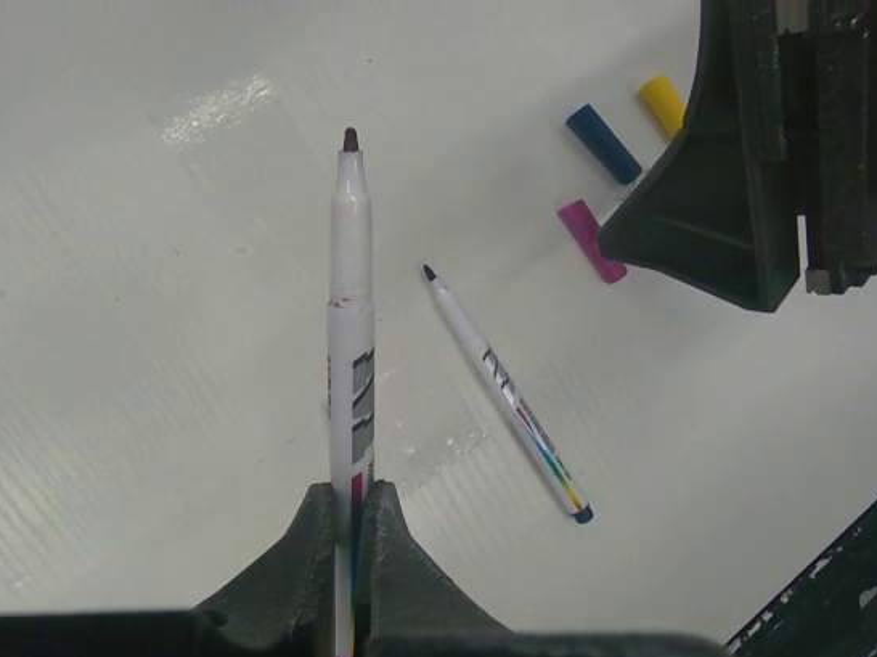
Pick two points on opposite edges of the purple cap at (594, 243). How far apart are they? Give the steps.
Actual size: about 4.1 cm
Edges: (569, 205), (618, 280)
Size in pixels = sqrt((618 - 569)^2 + (280 - 205)^2) = 90 px
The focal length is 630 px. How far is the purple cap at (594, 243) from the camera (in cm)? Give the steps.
Depth = focal length * actual size / size in pixels = 630 * 4.1 / 90 = 28.7 cm
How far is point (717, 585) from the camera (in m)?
0.316
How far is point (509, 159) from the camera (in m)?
0.274
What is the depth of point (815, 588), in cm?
33.6
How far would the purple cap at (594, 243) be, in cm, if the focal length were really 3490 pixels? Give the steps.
Depth = focal length * actual size / size in pixels = 3490 * 4.1 / 90 = 159.0 cm
